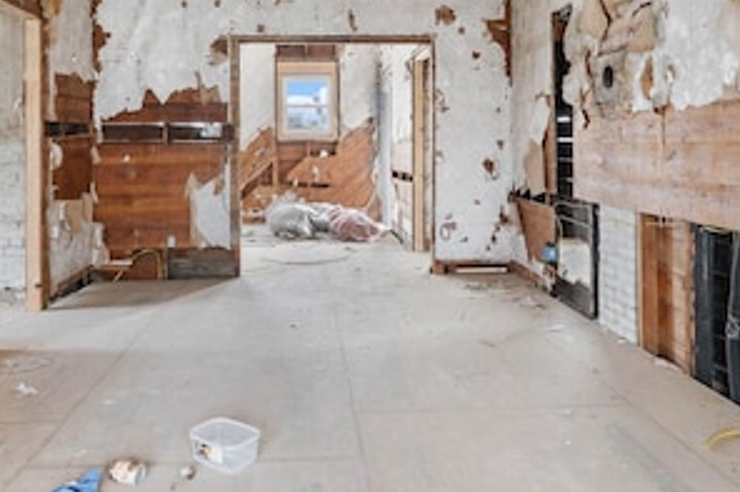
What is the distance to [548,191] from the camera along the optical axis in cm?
464

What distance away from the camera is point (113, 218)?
513 cm

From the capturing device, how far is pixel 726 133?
8.70 ft

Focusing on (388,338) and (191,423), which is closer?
(191,423)

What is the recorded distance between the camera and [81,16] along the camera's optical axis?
4.55 meters

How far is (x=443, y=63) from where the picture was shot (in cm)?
517

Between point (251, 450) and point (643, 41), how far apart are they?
271cm

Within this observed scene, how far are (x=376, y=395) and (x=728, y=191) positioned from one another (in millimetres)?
1736

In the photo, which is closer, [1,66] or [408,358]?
[408,358]

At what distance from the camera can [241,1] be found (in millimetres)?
4896

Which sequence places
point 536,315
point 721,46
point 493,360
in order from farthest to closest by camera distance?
point 536,315
point 493,360
point 721,46

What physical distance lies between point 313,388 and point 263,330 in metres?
0.96

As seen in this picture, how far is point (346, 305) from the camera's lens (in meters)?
4.43

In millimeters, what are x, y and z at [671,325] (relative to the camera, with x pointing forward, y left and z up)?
(3370, -1516, -365)

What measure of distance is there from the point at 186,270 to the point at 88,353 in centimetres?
197

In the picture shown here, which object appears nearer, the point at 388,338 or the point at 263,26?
the point at 388,338

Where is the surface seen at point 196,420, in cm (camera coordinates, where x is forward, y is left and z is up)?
(261, 72, -68)

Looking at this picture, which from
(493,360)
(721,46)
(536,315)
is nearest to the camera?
(721,46)

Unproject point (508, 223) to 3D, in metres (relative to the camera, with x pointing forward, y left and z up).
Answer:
(5.44, -1.17, 0.24)

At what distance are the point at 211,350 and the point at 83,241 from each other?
2.15m

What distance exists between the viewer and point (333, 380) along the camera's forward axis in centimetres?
306

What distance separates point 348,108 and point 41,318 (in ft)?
21.2

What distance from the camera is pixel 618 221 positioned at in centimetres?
370
